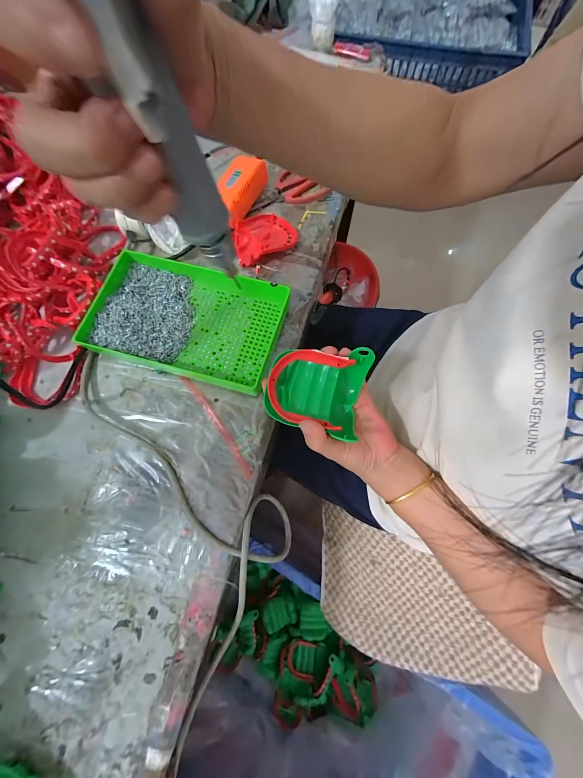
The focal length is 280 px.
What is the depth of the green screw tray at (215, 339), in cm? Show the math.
Edge pixels: (97, 293), (276, 342)
True size ~ 24.9 cm
Size in the image = sqrt((276 - 97)**2 + (342 - 293)**2) = 186 px
Distance = focal length * true size / size in the image = 280 * 24.9 / 186 = 37.5 cm
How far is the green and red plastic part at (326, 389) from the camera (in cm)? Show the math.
Edge pixels: (263, 390), (361, 390)
True size ~ 10.0 cm
Size in the image = 361 - 263 = 98 px
Distance = focal length * true size / size in the image = 280 * 10.0 / 98 = 28.6 cm
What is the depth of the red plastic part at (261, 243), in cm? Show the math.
Edge pixels: (234, 247), (294, 227)
True size ~ 9.6 cm
Size in the image = sqrt((294 - 234)**2 + (247 - 227)**2) = 63 px
Distance = focal length * true size / size in the image = 280 * 9.6 / 63 = 42.7 cm
